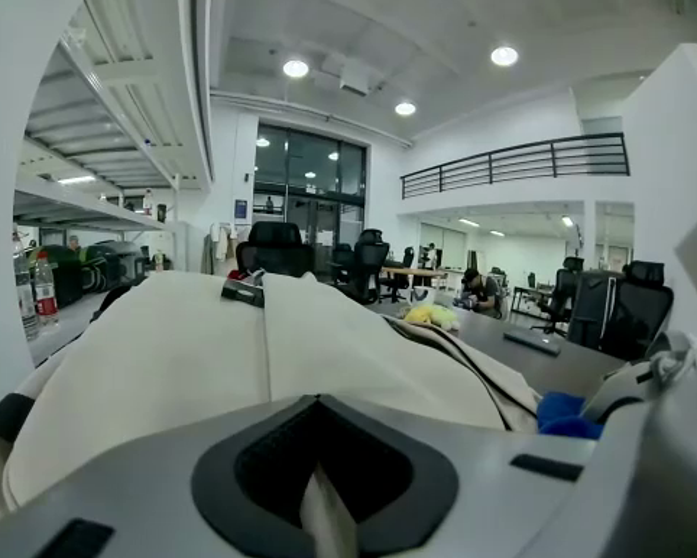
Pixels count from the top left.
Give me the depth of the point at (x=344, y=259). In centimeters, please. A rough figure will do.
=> 463
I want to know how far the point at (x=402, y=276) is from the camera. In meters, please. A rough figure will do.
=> 4.04
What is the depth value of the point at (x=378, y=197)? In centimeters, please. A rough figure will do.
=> 652
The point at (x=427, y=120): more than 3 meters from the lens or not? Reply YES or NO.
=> YES
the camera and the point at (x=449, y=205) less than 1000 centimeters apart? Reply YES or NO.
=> YES
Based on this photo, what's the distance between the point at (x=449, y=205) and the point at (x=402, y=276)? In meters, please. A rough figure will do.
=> 2.96
